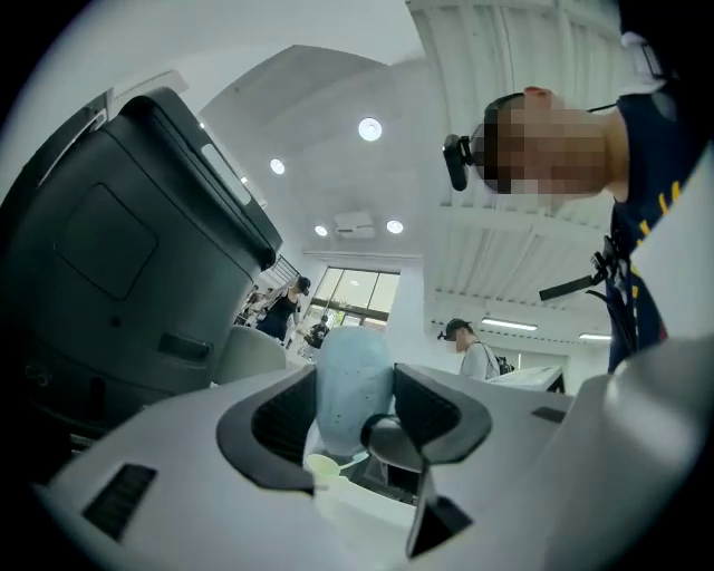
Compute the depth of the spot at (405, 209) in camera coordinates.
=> approx. 162.2in
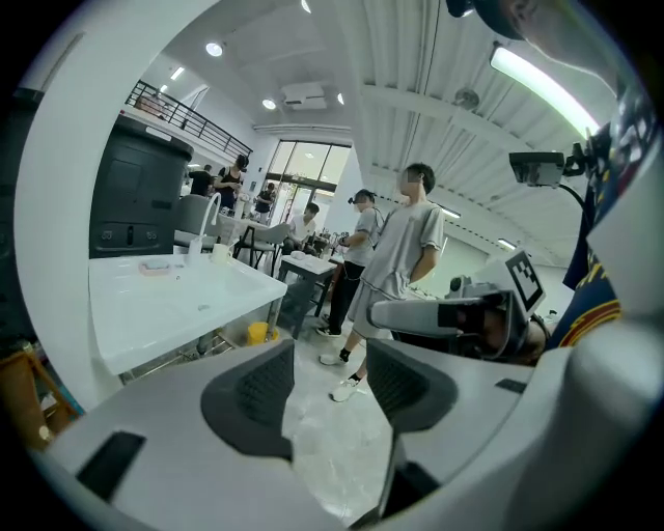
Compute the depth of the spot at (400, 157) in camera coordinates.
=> approx. 91.5in
